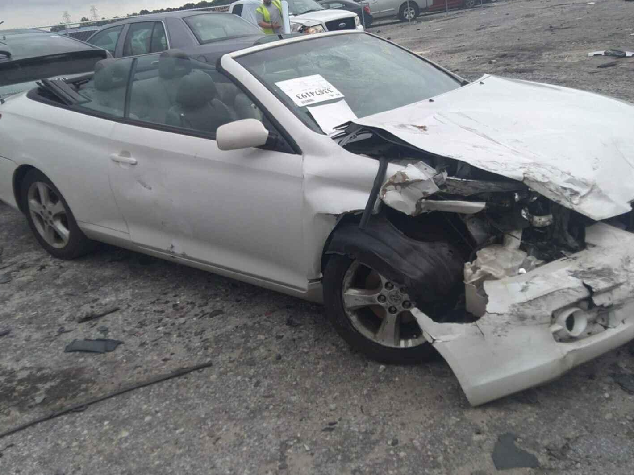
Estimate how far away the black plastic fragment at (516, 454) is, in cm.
265.8
